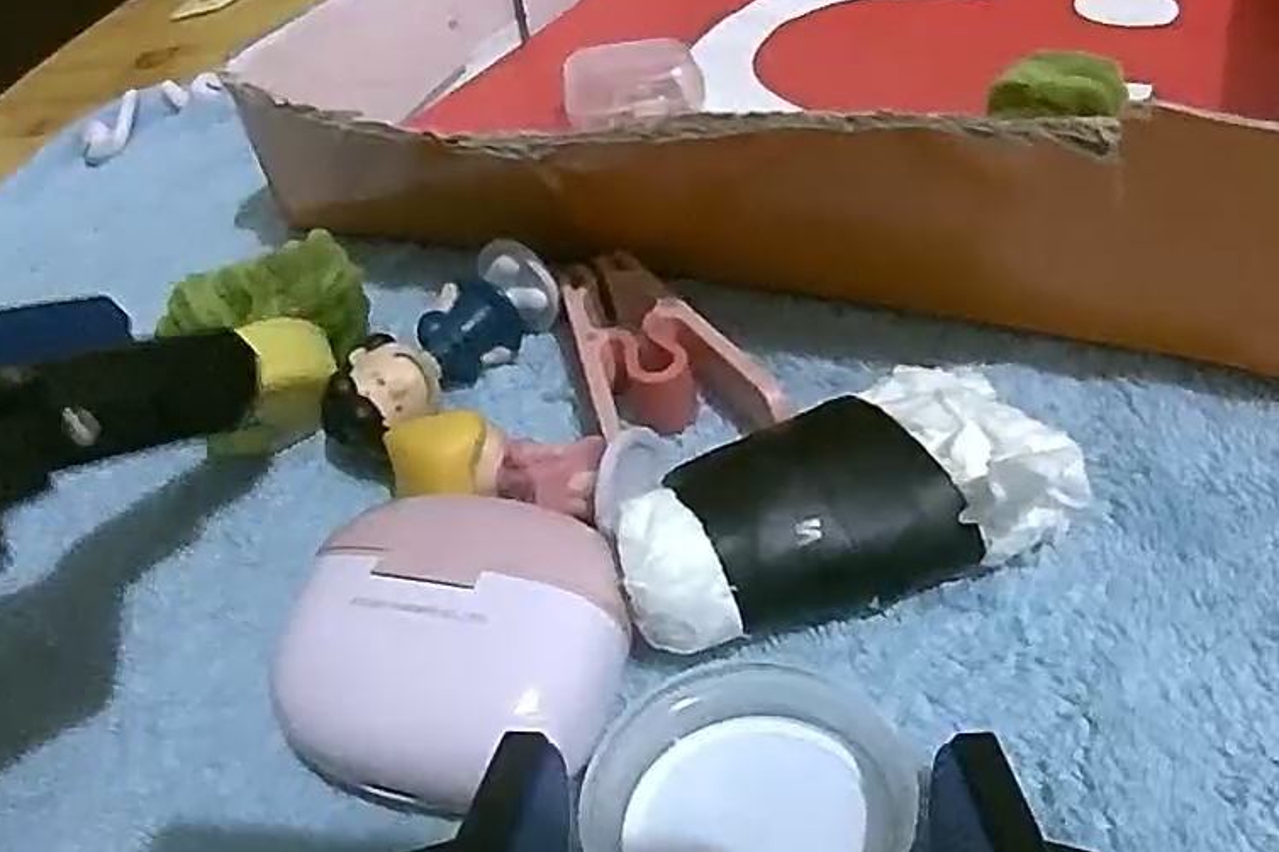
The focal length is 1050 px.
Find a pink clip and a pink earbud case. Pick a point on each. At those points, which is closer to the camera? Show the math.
Pink clip: at (650, 365), depth ≈ 18.3 cm
Pink earbud case: at (446, 654), depth ≈ 12.9 cm
Depths: 12.9 < 18.3
Answer: pink earbud case
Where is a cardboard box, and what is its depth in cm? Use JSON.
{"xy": [921, 229], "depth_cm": 16.5}
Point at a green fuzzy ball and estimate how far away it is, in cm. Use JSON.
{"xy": [1057, 85], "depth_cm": 19.1}
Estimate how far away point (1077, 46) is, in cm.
26.3
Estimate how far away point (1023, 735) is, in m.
0.135
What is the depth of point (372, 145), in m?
0.190
